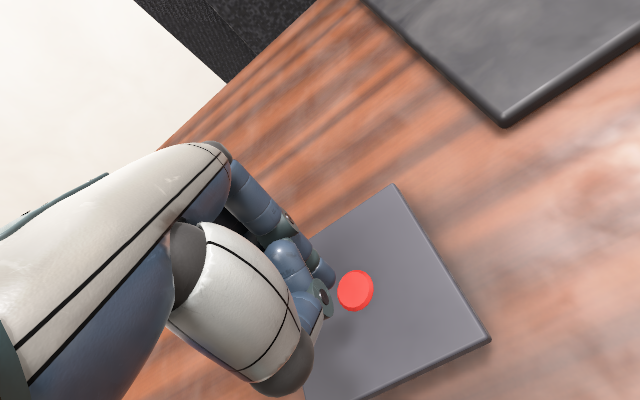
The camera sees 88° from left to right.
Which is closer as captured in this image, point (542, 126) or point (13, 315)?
point (13, 315)

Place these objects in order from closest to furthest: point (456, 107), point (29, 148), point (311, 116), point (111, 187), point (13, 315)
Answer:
1. point (13, 315)
2. point (111, 187)
3. point (456, 107)
4. point (311, 116)
5. point (29, 148)

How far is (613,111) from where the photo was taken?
0.185 metres

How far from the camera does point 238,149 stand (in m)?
0.402

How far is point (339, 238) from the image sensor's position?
231 mm

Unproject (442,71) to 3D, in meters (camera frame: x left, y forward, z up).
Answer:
(-0.095, 0.255, 0.100)

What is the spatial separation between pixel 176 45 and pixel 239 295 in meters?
1.432

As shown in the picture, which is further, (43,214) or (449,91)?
(449,91)

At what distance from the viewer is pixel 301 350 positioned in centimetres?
9.9

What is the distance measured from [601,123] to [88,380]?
0.248 metres

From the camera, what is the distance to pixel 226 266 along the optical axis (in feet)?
0.263

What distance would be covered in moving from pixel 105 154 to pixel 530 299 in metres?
1.738

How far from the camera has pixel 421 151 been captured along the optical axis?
0.247 metres

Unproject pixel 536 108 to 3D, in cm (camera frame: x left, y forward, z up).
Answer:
(-13.6, 20.7, 5.7)

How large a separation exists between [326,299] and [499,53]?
20.9cm

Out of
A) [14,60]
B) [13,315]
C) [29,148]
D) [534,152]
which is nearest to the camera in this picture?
[13,315]

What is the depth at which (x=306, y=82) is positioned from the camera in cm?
38.1

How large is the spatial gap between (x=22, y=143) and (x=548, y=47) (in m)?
1.804

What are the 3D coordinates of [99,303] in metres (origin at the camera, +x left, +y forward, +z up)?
(0.037, 0.055, -0.017)

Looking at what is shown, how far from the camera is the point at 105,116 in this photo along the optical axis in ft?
4.525

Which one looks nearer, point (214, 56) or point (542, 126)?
point (542, 126)

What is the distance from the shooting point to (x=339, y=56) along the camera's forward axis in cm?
36.6

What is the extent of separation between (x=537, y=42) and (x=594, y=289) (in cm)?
15.7
